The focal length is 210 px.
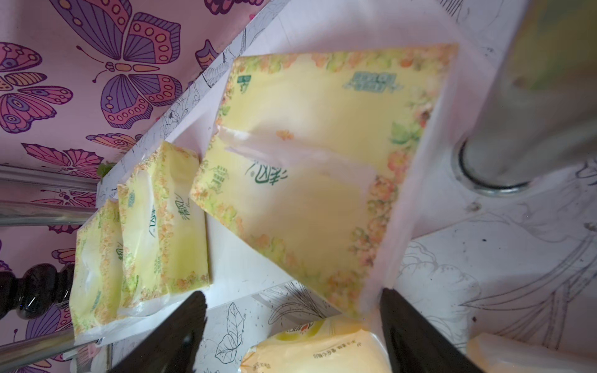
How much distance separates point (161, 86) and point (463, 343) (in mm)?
559

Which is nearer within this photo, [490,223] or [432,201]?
[432,201]

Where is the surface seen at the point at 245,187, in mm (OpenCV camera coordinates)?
(-29, 2, 124)

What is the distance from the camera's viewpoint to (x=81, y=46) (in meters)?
0.341

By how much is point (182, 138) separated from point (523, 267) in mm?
311

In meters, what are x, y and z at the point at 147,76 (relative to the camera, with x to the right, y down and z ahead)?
(-0.285, -0.194, 0.408)

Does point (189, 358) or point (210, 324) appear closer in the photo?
point (189, 358)

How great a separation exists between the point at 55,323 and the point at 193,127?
69.5 cm

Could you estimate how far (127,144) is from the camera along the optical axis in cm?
56.2

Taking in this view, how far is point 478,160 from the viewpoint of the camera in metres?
0.080

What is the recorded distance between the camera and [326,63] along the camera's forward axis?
0.356ft

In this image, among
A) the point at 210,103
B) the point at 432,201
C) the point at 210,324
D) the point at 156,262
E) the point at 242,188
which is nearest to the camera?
the point at 432,201

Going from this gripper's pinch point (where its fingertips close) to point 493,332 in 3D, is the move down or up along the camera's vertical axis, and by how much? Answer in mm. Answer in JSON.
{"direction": "down", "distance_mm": 34}

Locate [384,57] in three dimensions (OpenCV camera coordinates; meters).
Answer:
(0.036, -0.047, 0.084)

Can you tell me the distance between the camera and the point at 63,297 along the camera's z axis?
47.2 cm

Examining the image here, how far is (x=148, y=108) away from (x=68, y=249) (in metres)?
0.469

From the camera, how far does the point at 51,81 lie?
0.380 metres

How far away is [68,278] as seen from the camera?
479 millimetres

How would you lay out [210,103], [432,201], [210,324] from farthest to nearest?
[210,324]
[210,103]
[432,201]

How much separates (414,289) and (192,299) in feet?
0.488

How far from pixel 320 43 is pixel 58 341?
42.4cm

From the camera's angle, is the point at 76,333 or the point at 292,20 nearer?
the point at 292,20

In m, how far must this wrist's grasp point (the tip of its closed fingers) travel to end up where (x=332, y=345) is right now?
0.076

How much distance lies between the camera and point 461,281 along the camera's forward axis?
139mm

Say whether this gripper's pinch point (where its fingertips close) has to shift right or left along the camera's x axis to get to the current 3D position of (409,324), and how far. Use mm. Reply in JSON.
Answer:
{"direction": "right", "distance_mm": 40}

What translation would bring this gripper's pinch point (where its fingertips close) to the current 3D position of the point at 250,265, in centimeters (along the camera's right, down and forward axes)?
(-3.3, 0.8, 6.4)

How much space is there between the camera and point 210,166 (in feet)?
0.461
